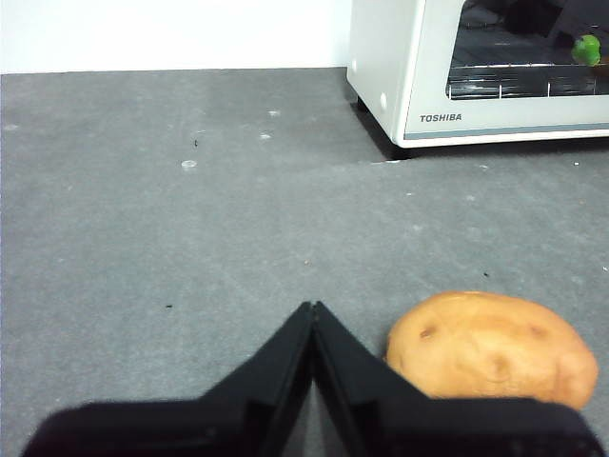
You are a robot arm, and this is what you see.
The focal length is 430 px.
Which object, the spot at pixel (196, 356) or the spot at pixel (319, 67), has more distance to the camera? spot at pixel (319, 67)
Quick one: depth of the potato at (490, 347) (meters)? 0.193
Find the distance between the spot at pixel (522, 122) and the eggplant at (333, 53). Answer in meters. Can't see any eggplant
